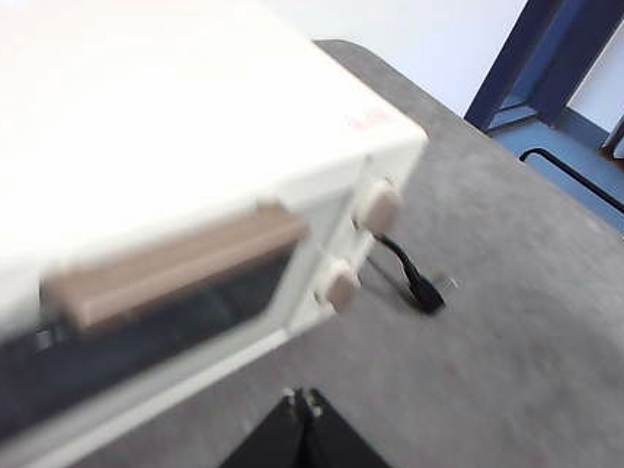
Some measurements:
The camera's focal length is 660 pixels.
Work out how far point (290, 335) is from the camera's viewpoint. I'd say 51.6 cm.
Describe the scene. A white, box-shaped appliance with a brownish handle and two round knobs sits on a grey surface. A short black cable or cord-like object lies beside it, and the dark tips of a gripper show at the bottom edge. A blue frame and a white wall are visible in the background.
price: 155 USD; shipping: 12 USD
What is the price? 155 USD
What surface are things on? A grey, flat surface
Is point (127, 128) less than 10 cm from the camera? nope
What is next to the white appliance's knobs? A small black cable-like object lies on the grey surface next to the knobs.
What distance separates the oven near (44, 147) from the camera? Somewhere near 29.7 cm.
Which of point (530, 435) or point (259, 435) is the shorter distance from the camera? Point (259, 435) is closer.
